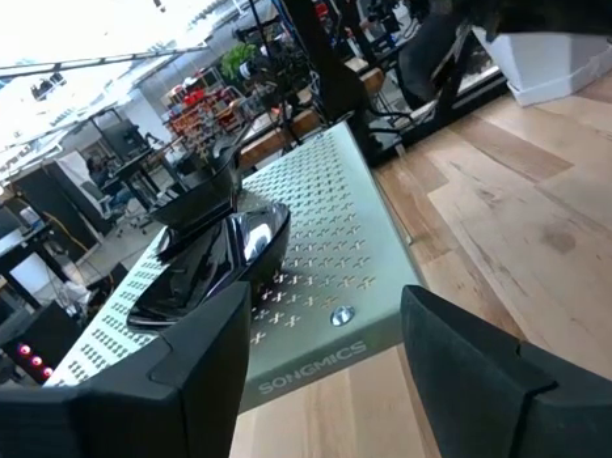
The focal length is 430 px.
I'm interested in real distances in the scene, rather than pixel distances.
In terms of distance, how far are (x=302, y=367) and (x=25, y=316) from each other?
3881mm

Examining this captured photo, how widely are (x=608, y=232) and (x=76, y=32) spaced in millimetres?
5038

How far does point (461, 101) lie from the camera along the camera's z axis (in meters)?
0.698

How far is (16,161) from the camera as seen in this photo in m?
4.360

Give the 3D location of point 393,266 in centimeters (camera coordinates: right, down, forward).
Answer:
(3.5, 1.5, 17.1)

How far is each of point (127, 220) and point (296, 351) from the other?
4.377m

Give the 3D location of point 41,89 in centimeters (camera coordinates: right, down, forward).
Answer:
(-278.6, -146.7, 436.0)

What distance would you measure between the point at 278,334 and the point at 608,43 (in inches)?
23.84

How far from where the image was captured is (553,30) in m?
0.287

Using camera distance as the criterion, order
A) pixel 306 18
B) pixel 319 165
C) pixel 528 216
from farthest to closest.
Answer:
pixel 306 18 → pixel 528 216 → pixel 319 165

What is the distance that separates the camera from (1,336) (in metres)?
3.036

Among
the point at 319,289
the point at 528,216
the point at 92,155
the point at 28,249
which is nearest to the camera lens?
the point at 319,289

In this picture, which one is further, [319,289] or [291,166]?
[291,166]

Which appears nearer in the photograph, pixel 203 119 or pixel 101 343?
pixel 101 343

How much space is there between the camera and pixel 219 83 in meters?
3.791

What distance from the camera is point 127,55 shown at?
14.880 ft

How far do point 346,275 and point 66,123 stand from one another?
17.044 ft

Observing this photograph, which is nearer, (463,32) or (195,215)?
(463,32)

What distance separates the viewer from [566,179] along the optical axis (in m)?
0.412

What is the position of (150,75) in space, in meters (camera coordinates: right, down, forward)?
(-1.681, -1.656, 4.513)

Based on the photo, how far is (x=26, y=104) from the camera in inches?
170.66

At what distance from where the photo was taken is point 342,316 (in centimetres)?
16.2

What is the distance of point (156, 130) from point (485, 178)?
4.507 metres
